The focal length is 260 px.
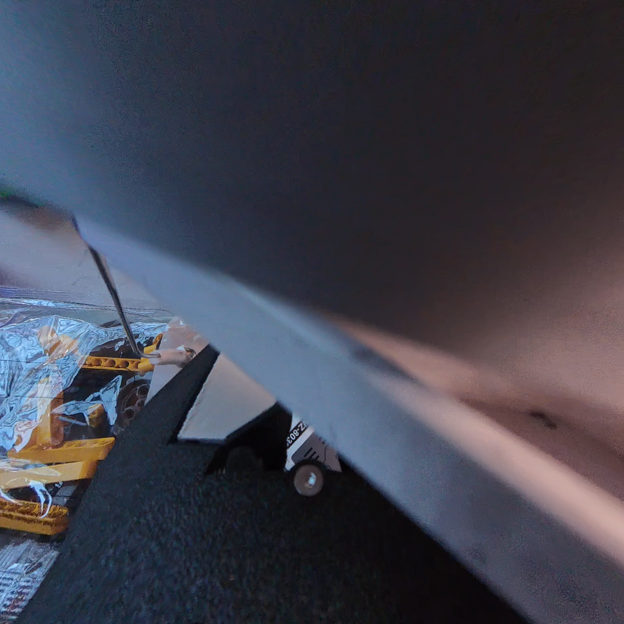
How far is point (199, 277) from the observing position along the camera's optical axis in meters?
0.039

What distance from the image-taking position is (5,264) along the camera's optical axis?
26.0cm

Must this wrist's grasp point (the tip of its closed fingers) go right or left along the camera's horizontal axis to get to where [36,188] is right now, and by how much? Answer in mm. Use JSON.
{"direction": "left", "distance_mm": 62}

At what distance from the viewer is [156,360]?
0.533 ft

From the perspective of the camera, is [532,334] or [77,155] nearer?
[532,334]

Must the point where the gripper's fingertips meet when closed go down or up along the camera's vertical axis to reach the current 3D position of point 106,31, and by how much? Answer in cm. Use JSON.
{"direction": "up", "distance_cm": 2.7}

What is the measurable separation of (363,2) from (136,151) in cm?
4.1

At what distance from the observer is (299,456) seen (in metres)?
0.158

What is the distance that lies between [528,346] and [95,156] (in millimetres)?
74

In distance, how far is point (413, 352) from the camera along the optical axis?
3.1cm

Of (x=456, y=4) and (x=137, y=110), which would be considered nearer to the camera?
(x=456, y=4)

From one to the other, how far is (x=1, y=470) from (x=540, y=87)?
9.32 inches

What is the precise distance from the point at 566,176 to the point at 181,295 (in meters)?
0.053

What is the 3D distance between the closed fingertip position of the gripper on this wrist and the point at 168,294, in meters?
0.106

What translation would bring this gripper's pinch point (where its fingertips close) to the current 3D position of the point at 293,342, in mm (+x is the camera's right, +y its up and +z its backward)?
(-3, -19, 115)

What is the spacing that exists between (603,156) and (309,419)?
0.048 meters

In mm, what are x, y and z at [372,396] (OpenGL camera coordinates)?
(7, -10, -32)

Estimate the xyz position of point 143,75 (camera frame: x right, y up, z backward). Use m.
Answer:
(-0.026, 0.037, -0.041)

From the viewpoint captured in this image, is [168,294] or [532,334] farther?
[168,294]

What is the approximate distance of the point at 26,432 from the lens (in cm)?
14.2

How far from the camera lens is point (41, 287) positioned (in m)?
0.243

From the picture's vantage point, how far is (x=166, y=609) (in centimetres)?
3.7

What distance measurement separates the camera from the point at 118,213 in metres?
0.051

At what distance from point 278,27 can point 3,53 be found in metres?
0.053

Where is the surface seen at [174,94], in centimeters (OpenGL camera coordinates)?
(-2.2, 3.4, -4.1)
